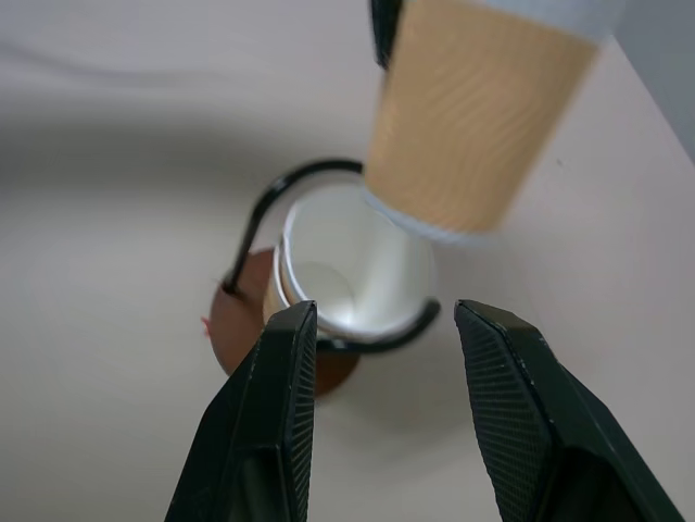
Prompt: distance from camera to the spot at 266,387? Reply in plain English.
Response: The camera is 0.068 m from the spot at 266,387.

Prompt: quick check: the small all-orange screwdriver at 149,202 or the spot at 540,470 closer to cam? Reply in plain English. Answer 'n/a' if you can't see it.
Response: n/a

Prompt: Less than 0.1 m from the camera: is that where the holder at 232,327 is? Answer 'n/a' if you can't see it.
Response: No.

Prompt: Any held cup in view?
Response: Yes.

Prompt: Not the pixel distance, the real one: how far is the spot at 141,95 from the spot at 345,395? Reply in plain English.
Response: Looks like 0.263 m.

